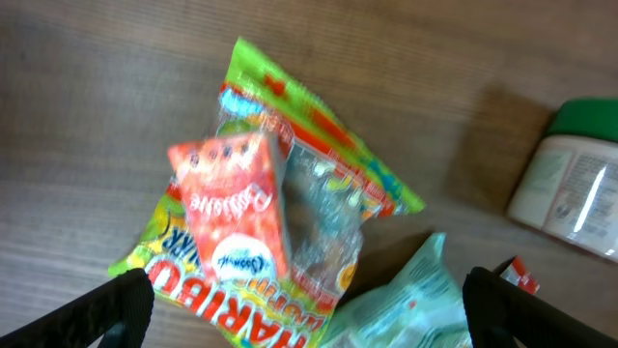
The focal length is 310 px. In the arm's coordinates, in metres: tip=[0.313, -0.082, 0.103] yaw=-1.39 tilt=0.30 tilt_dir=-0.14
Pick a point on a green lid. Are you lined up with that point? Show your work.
Green lid: pixel (586, 117)
Spot straight below the gripper: (293, 209)
Error right in the image ≈ 0.169 m
Error up in the image ≈ 0.053 m
Image right, in the arm's axes = (cos(yaw), sin(yaw)) = (cos(-1.39), sin(-1.39)) = (0.180, -0.984)
Image up, in the arm's axes = (-sin(yaw), cos(yaw)) = (0.984, 0.180)
Move = error right × image right + error up × image up = 0.169 × (0.180, -0.984) + 0.053 × (0.984, 0.180) = (0.083, -0.157) m
New position = tip + move = (0.313, -0.082) + (0.083, -0.157) = (0.396, -0.239) m
Distance to move = √(0.083² + (-0.157)²) = 0.178 m
Lined up (within 0.02 m)? 0.178 ≥ 0.02, so no
